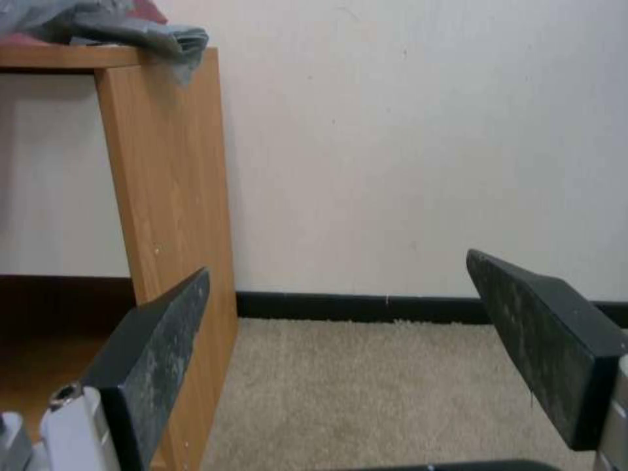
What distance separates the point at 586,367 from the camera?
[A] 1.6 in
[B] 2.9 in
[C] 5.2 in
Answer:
[B] 2.9 in
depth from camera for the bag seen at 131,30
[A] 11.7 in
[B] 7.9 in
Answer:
[A] 11.7 in
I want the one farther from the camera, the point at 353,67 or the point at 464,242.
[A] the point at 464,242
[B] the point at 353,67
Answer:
[A] the point at 464,242
